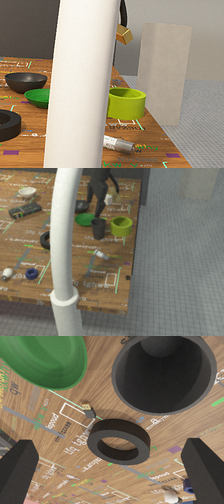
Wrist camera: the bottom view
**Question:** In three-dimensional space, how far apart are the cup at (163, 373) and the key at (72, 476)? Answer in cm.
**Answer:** 45.3 cm

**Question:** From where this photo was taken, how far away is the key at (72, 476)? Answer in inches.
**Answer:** 20.3 in

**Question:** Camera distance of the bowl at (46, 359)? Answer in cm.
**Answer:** 20.9 cm

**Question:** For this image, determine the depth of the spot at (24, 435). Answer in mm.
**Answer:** 382 mm

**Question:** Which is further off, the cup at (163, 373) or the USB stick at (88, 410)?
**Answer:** The USB stick

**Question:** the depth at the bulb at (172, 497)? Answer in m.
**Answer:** 0.413 m

